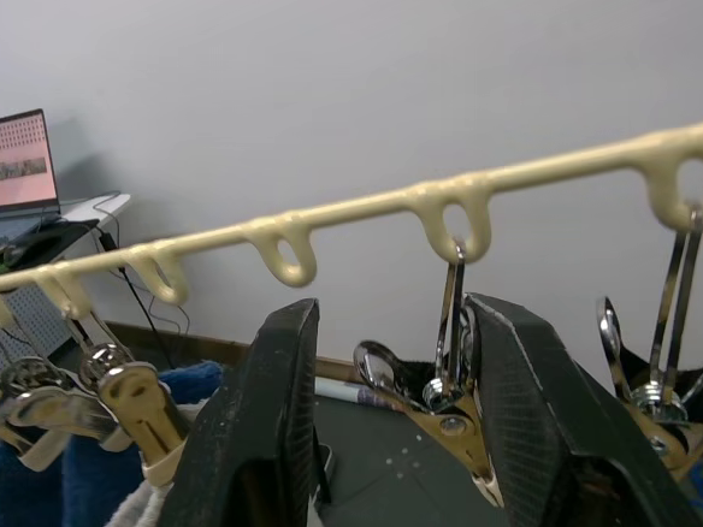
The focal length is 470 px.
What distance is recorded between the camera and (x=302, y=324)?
8.5 cm

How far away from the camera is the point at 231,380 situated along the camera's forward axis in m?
0.071

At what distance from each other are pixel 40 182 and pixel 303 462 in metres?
1.188

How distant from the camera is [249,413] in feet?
0.212

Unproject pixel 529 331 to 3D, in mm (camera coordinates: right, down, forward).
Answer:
(29, 11, 77)

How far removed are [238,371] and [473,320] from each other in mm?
50

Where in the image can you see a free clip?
(441, 402)

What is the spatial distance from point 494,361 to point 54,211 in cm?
116.1

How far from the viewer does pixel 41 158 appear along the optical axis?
1.011 meters

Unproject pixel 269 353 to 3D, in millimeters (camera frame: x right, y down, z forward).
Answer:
(-13, 14, 75)

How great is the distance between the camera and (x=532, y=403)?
0.068 m

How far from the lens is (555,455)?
0.062 metres

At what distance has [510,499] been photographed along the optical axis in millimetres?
78

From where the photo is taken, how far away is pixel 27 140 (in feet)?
3.330
